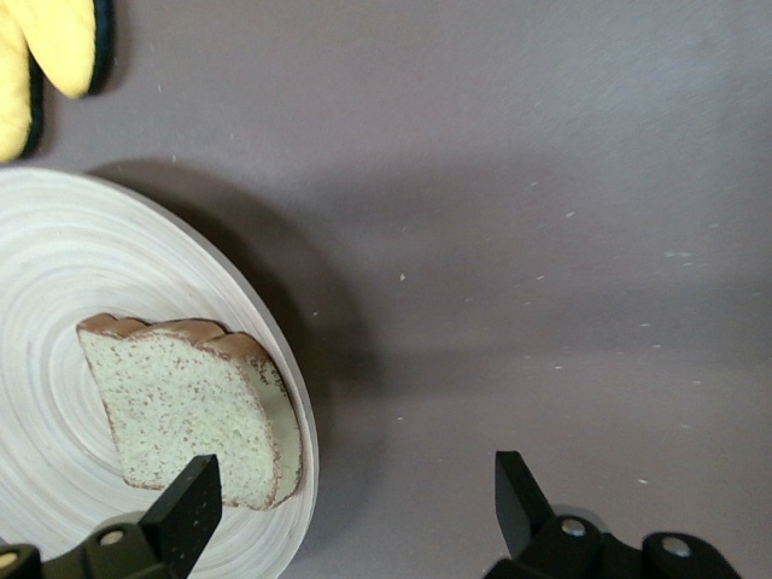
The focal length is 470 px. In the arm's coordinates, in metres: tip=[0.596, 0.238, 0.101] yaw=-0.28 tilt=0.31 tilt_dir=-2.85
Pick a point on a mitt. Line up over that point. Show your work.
Mitt: pixel (54, 50)
Spot straight below the gripper: (417, 345)
Gap right in the image: about -0.198 m
Gap up in the image: about 0.161 m
Image right, in the arm's axes = (cos(yaw), sin(yaw)) = (cos(-0.28), sin(-0.28)) = (0.961, -0.276)
Image up, in the arm's axes = (-sin(yaw), cos(yaw)) = (0.276, 0.961)
Move = gap right * image right + gap up * image up = -0.198 * (0.961, -0.276) + 0.161 * (0.276, 0.961) = (-0.146, 0.209) m
Target = tip + move = (0.596, 0.238) + (-0.146, 0.209) = (0.450, 0.447) m
Distance to move = sqrt((-0.146)^2 + 0.209^2) = 0.255 m
Already lined up (within 0.02 m)? 0.255 >= 0.02, so no
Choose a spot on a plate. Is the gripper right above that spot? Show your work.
Plate: pixel (72, 267)
Spot straight below the gripper: (417, 345)
Gap right in the image: about -0.211 m
Gap up in the image: about 0.040 m
Image right, in the arm's axes = (cos(yaw), sin(yaw)) = (cos(-0.28), sin(-0.28)) = (0.961, -0.276)
Image up, in the arm's axes = (-sin(yaw), cos(yaw)) = (0.276, 0.961)
Move = gap right * image right + gap up * image up = -0.211 * (0.961, -0.276) + 0.040 * (0.276, 0.961) = (-0.192, 0.097) m
Target = tip + move = (0.596, 0.238) + (-0.192, 0.097) = (0.404, 0.335) m
Distance to move = sqrt((-0.192)^2 + 0.097^2) = 0.215 m
Lined up (within 0.02 m)? 0.215 >= 0.02, so no
